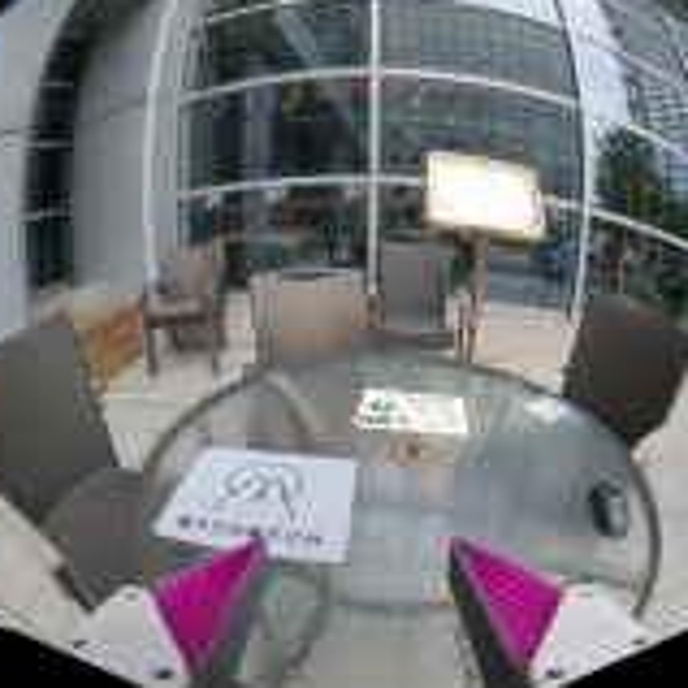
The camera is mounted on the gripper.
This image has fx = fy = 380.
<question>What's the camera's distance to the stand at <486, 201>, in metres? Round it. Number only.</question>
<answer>1.2</answer>
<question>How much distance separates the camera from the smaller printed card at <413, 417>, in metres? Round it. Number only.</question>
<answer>0.7</answer>
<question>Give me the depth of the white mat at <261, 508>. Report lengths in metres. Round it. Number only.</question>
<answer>0.5</answer>
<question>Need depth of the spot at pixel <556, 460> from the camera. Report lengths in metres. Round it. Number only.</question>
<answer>0.6</answer>
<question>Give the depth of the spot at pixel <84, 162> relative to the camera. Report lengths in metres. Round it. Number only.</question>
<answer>2.7</answer>
